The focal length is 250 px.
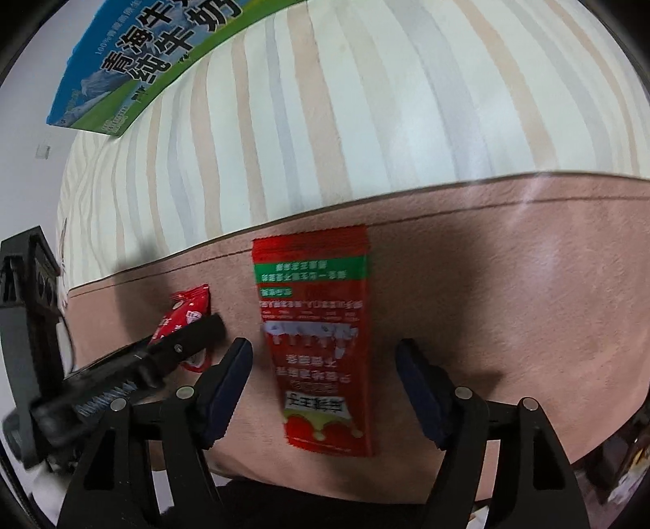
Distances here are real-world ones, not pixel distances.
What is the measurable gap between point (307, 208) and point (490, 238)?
7.5cm

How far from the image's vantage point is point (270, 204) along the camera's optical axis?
4.29 inches

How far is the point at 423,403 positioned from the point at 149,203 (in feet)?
0.660

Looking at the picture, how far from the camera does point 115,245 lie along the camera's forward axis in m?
0.172

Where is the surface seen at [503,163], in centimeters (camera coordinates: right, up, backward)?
(6.5, 4.1, -6.7)

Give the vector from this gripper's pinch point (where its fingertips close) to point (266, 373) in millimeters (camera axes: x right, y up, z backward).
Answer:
(-34, -20, -5)

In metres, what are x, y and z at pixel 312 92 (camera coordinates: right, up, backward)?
(-0.005, 0.084, -0.093)

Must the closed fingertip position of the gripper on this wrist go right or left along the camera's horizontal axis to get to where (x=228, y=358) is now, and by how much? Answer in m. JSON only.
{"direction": "left", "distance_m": 0.040}

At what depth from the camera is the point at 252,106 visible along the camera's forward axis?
10.6cm

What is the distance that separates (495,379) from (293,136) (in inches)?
5.58

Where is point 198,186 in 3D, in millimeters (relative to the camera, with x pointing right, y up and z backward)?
(-73, 52, -126)

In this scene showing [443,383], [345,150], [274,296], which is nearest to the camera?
[443,383]

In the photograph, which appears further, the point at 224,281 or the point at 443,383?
the point at 224,281

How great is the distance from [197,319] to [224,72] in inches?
6.09

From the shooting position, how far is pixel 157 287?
15.5cm

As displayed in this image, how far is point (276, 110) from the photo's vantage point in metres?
0.101

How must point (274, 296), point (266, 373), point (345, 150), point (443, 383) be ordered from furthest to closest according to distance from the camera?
point (266, 373), point (274, 296), point (345, 150), point (443, 383)

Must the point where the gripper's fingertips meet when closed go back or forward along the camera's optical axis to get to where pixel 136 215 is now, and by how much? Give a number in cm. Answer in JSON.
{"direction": "forward", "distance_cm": 2.4}

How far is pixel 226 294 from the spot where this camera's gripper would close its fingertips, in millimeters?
61

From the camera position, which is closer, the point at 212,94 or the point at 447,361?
the point at 447,361

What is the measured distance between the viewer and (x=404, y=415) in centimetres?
10.7

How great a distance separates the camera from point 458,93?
2.67 inches

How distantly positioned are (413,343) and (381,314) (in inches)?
0.71

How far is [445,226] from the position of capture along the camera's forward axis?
8.4cm

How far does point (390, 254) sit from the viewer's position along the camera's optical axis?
0.308 feet

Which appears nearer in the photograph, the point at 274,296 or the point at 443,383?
the point at 443,383

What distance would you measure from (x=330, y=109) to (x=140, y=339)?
235mm
